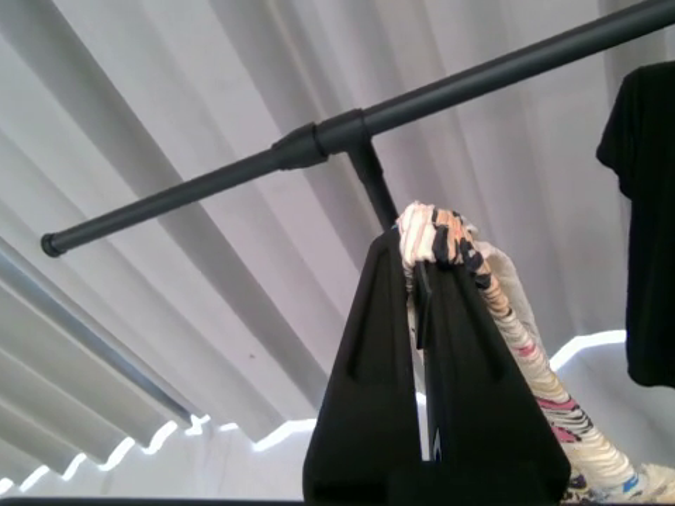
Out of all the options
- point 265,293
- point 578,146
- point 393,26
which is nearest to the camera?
point 393,26

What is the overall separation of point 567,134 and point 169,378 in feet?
4.126

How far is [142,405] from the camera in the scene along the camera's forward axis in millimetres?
1624

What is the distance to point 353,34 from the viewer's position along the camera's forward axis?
773mm

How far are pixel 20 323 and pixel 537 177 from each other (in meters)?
1.436

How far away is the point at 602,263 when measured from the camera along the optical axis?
3.773 ft

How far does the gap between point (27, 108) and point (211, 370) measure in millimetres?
805

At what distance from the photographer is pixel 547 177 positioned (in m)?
0.988

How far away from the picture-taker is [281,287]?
45.23 inches

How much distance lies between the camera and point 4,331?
1.354 metres

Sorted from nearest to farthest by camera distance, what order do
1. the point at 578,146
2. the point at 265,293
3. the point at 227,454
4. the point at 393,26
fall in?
the point at 393,26
the point at 578,146
the point at 265,293
the point at 227,454

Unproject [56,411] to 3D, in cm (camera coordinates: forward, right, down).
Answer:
(160.0, -95.2, 53.9)

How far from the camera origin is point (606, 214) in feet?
3.450

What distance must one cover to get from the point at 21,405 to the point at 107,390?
0.938 ft

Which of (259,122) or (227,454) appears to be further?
(227,454)

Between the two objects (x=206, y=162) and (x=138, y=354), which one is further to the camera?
(x=138, y=354)

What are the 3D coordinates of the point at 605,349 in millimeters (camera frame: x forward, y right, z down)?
(1275, 780, 282)

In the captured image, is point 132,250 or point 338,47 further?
point 132,250

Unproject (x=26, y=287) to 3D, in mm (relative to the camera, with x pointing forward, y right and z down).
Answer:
(1254, -824, 92)

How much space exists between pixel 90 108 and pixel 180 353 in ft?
2.268

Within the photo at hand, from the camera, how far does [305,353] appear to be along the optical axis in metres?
1.344

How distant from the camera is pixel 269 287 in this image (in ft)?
3.761

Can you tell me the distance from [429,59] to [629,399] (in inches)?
40.40
